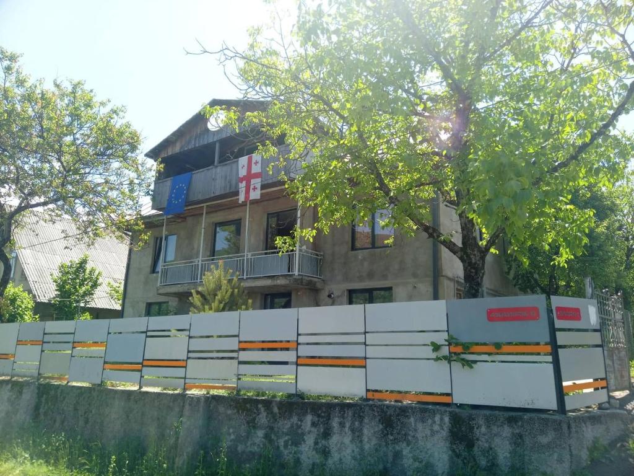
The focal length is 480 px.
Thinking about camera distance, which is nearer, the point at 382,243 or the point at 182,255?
the point at 382,243

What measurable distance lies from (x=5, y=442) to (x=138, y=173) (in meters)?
9.26

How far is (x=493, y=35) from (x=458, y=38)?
0.62 meters

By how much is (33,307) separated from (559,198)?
2745 cm

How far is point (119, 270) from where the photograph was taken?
33.5 metres

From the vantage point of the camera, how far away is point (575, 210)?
8430mm

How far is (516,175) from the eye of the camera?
18.5 ft

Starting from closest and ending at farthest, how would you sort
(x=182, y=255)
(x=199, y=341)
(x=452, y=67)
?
(x=452, y=67) < (x=199, y=341) < (x=182, y=255)

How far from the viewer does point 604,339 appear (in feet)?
29.0

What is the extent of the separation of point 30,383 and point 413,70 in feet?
38.1

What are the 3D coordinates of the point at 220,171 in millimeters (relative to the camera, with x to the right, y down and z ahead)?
(-3437, -2339, 17172)

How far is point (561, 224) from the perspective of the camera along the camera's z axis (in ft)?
26.6

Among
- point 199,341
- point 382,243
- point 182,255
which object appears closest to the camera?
point 199,341

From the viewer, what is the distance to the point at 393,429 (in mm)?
6770

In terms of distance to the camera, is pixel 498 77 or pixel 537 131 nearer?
pixel 537 131

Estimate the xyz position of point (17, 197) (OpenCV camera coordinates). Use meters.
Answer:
(-9.90, -1.34, 16.02)

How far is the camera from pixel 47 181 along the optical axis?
1520 centimetres

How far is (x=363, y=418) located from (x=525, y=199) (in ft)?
12.9

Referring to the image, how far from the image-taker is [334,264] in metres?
15.3

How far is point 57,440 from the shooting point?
1034 centimetres

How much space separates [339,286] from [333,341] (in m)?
7.13

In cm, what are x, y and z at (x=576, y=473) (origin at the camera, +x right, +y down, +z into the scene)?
(301, 273, 562)

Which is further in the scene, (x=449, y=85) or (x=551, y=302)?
(x=449, y=85)
